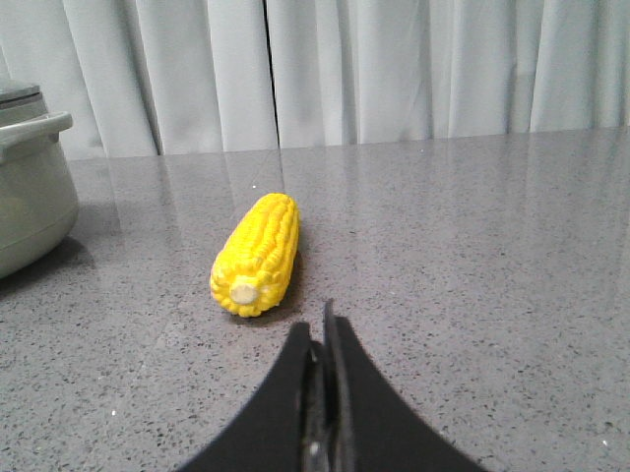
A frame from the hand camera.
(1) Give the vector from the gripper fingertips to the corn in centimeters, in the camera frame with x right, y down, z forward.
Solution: (-4.1, -0.1, 18.1)
